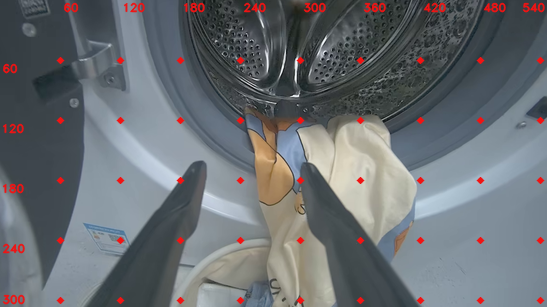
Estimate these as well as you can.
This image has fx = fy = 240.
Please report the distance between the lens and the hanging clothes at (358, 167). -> Its depth is about 28.0 centimetres.
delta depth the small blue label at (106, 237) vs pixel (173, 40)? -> I'd say 21.4 centimetres.
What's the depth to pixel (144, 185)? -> Looks like 28.9 centimetres.
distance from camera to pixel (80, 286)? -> About 42.3 centimetres.
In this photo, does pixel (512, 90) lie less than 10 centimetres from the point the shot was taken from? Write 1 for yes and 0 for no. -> 0
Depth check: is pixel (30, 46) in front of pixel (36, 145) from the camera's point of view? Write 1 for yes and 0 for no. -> 1
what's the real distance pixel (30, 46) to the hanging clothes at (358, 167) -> Somewhere around 29.5 centimetres.
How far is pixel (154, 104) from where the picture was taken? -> 22.8 centimetres.
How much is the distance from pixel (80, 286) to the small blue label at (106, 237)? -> Around 12.7 centimetres, point to point.
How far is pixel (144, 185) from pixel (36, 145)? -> ~15.3 centimetres
